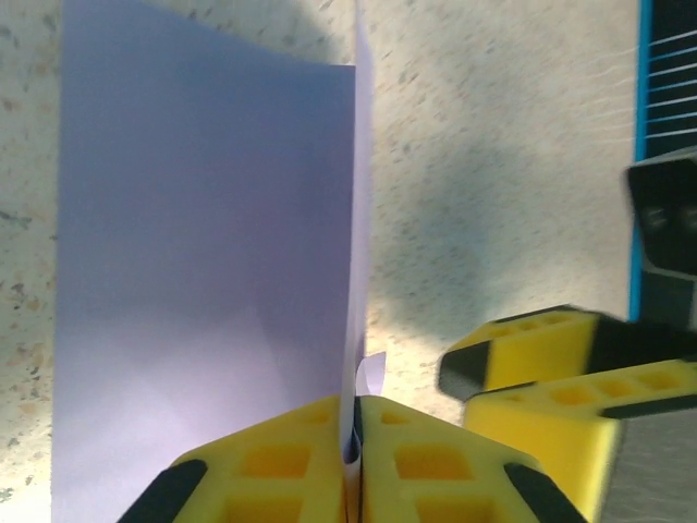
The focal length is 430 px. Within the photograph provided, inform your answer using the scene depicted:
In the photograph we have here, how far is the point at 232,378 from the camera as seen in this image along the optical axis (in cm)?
14.2

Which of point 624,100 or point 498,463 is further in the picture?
point 624,100

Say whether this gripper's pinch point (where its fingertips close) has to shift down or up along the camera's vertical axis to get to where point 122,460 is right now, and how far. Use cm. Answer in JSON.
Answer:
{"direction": "down", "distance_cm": 2.2}

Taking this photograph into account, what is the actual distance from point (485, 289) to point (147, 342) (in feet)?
0.63

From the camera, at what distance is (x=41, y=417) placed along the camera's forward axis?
0.347ft

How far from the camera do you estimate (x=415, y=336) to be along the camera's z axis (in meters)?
0.21

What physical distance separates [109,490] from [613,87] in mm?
492

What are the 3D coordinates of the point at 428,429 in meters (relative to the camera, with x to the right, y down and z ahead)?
(0.014, 0.029, 0.073)

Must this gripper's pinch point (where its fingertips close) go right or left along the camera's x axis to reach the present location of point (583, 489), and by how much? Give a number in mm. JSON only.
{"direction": "right", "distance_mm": 56}

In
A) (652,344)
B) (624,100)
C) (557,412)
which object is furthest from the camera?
(624,100)

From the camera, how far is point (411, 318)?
0.20 meters

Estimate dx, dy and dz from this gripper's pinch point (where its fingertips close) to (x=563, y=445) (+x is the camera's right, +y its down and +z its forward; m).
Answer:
(0.053, 0.012, 0.012)

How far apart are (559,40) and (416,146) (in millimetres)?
198

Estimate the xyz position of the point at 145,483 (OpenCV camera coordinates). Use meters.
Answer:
(-0.060, 0.065, 0.123)

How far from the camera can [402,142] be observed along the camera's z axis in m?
0.20

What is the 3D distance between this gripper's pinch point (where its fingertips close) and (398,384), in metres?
0.11

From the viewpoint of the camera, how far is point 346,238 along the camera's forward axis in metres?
0.17

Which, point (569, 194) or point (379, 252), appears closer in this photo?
point (379, 252)

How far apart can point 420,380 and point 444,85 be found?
151mm

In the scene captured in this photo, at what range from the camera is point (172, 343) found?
5.02 inches

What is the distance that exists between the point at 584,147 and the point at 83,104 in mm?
371

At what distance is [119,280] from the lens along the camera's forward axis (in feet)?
0.38

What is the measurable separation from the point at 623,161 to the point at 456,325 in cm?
33.4

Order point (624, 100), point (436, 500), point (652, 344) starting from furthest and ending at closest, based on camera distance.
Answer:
point (624, 100) > point (652, 344) > point (436, 500)

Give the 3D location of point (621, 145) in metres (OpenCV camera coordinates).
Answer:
(0.280, -0.119, 0.431)

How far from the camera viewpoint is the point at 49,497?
10.7 centimetres

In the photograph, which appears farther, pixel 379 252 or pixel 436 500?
pixel 379 252
